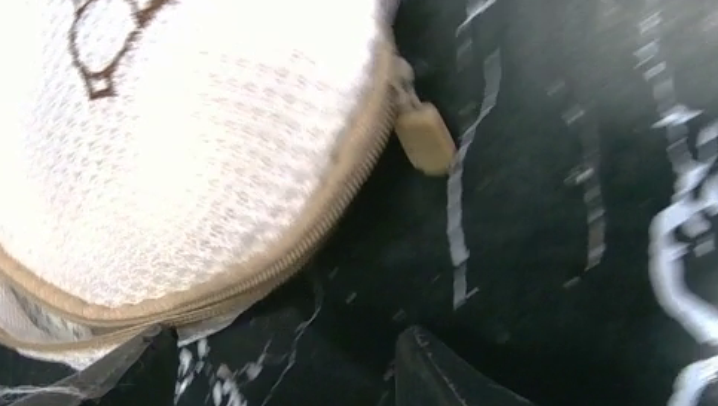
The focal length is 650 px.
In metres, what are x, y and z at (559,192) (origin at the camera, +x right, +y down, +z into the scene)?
(0.040, -0.002, 0.134)

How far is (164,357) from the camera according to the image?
132mm

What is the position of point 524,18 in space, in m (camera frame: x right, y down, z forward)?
(0.033, -0.036, 0.134)

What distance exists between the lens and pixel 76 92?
15.4 cm

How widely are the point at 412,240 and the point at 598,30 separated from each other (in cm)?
5.7

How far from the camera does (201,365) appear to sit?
18.2cm

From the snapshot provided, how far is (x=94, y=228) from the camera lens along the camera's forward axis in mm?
155

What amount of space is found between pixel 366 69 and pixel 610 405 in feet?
0.278

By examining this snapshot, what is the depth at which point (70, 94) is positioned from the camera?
15.5 centimetres

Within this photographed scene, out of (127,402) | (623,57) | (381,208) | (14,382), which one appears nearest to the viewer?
(127,402)

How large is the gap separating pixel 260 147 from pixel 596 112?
0.219 feet

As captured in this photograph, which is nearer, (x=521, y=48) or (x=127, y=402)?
(x=127, y=402)

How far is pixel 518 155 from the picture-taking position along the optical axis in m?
0.137

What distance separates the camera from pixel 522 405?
0.308 ft

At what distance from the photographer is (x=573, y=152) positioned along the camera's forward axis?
0.435 ft

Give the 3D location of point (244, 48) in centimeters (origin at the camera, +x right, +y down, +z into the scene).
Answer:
(-2.4, -3.1, 13.4)

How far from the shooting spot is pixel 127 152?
14.9cm

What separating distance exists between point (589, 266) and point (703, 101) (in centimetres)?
3.6

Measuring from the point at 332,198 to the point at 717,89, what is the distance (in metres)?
0.072

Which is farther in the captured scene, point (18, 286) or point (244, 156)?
point (18, 286)

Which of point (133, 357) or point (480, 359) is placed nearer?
point (133, 357)

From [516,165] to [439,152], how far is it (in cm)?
1.6

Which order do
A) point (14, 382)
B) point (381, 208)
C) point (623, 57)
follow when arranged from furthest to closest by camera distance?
point (14, 382)
point (381, 208)
point (623, 57)
